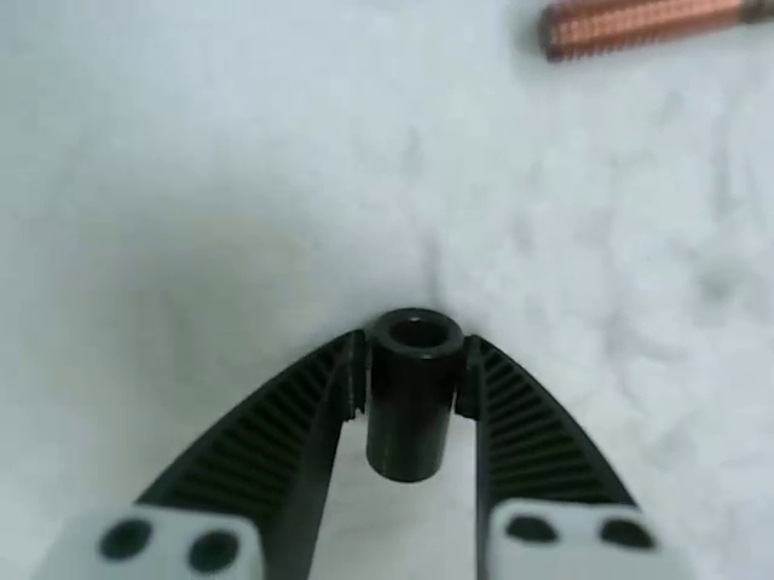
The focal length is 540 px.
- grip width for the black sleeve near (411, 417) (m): 0.019
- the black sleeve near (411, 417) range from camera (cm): 12.2
